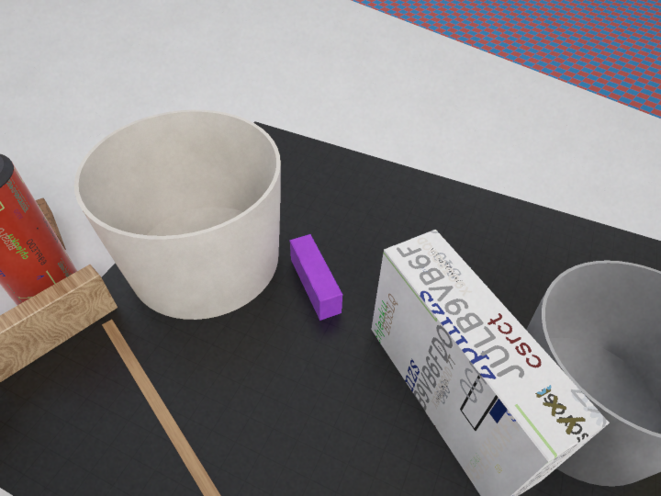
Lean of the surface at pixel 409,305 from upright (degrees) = 0
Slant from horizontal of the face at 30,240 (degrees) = 90
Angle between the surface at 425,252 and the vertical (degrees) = 90
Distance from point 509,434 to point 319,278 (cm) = 19.2
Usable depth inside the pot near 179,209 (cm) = 10.6
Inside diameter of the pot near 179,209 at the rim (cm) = 14.6
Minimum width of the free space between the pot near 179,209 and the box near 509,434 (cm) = 9.3
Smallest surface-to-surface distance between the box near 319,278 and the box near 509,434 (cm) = 2.9
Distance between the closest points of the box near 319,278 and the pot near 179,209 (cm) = 1.0
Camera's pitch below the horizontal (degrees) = 49
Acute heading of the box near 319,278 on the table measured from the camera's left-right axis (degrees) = 67
